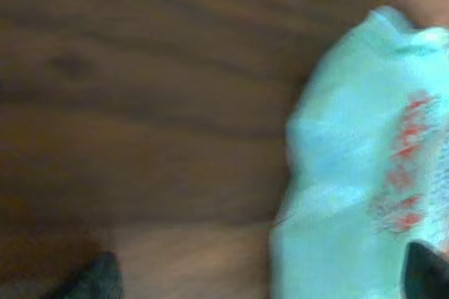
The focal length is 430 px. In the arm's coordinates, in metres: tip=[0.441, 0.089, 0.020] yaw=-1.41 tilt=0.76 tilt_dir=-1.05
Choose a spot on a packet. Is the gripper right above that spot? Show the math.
Packet: pixel (386, 117)
Spot straight below the gripper: (188, 244)
Offset right in the picture ≈ 0.052 m
Offset up in the picture ≈ 0.032 m
Picture right, in the arm's axes = (cos(yaw), sin(yaw)) = (cos(-1.41), sin(-1.41)) = (0.160, -0.987)
Picture up, in the arm's axes = (-sin(yaw), cos(yaw)) = (0.987, 0.160)
Move = offset right * picture right + offset up * picture up = 0.052 * (0.160, -0.987) + 0.032 * (0.987, 0.160) = (0.040, -0.046) m
Goal = tip + move = (0.441, 0.089) + (0.040, -0.046) = (0.481, 0.043) m
Length of the move = sqrt(0.040^2 + (-0.046)^2) = 0.061 m
Lined up (within 0.02 m)? 0.061 >= 0.02, so no
